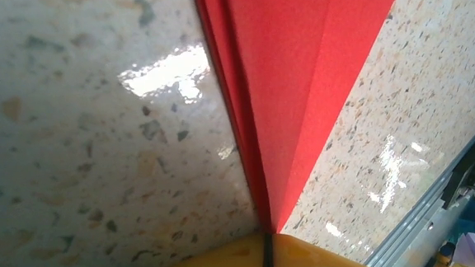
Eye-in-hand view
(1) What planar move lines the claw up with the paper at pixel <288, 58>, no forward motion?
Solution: 0.2 inches to the right and 2.2 inches up.
